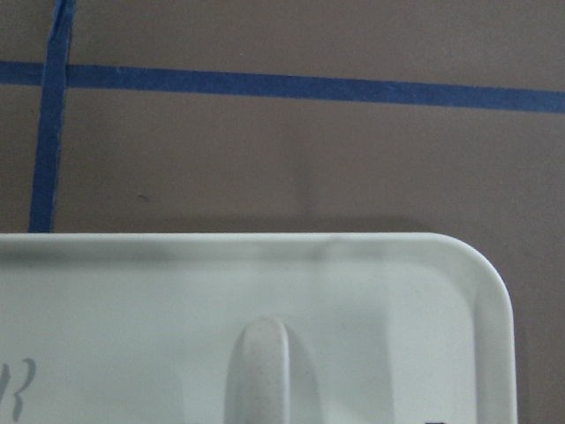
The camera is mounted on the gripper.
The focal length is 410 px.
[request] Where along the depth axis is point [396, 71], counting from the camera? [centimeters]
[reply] That's 17.7 cm.
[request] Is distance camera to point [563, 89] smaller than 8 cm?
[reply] No.
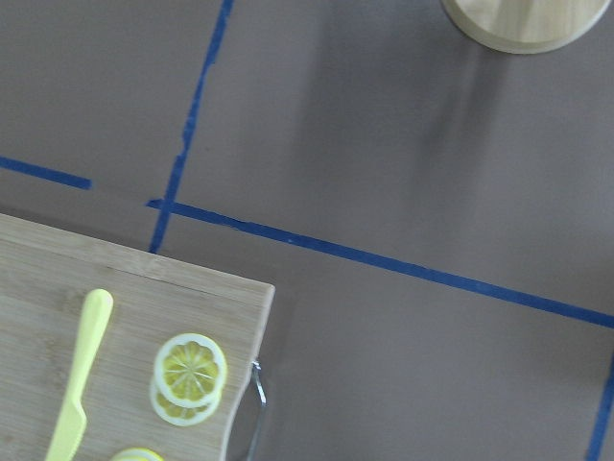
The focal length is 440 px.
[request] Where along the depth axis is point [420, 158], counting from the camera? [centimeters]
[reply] That's 37.9 cm.
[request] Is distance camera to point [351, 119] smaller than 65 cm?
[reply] Yes.
